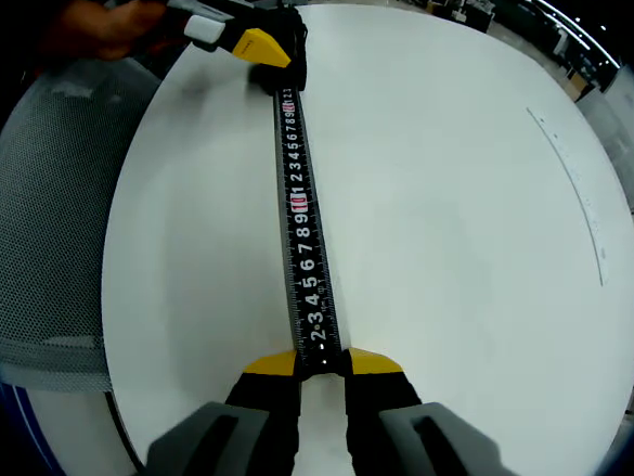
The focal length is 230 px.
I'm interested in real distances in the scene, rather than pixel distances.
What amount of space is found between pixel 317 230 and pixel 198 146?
0.143 m

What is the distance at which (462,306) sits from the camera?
13.0 centimetres

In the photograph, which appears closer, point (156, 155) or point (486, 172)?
point (486, 172)

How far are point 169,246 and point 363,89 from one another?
0.234 m

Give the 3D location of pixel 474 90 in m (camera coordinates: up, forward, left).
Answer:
(0.206, 0.210, -0.213)

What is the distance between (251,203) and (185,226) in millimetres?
57

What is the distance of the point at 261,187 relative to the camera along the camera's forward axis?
164 millimetres

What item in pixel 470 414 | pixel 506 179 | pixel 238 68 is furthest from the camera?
pixel 238 68

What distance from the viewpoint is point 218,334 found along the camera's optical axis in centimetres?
13.1

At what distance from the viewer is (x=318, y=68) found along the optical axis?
216 millimetres

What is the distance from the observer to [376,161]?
16.8cm

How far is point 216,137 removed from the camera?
7.27 inches

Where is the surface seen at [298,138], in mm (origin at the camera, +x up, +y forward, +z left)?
(77, 166, 15)

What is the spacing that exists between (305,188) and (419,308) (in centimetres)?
11.0

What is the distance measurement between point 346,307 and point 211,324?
89mm

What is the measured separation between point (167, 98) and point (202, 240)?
243mm

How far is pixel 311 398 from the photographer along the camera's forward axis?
0.116m

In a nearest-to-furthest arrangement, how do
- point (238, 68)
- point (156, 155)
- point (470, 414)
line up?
point (470, 414), point (156, 155), point (238, 68)

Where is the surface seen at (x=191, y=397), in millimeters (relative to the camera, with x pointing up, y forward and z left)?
(-112, 116, 91)

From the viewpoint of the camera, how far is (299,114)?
176 mm

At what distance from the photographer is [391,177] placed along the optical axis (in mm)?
163

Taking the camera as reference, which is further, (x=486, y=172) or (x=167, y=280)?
(x=486, y=172)
